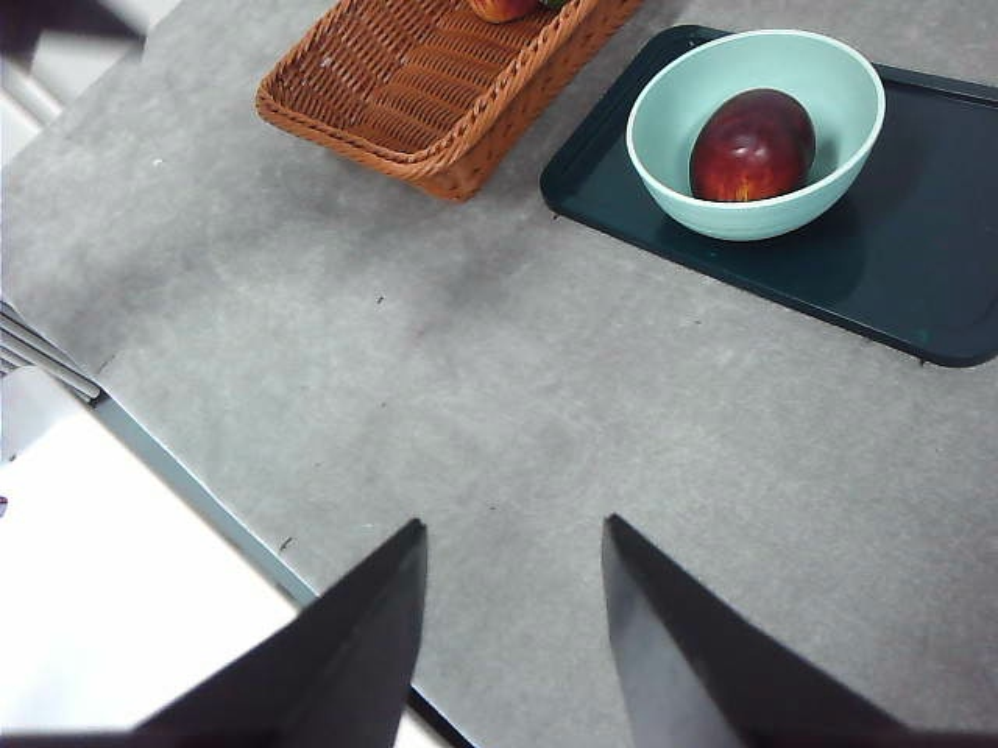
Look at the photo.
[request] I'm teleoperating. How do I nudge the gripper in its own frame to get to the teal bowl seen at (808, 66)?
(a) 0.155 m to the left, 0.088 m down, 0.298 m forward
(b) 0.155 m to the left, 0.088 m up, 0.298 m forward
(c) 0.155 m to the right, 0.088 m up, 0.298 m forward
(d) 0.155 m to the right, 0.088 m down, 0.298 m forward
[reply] (c)
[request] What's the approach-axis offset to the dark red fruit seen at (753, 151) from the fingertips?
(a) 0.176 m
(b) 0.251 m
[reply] (b)
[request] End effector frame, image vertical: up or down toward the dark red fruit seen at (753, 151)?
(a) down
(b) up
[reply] (b)
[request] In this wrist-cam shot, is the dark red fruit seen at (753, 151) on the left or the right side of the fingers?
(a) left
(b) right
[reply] (b)
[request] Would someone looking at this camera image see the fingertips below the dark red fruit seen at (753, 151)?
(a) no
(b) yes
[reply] (b)
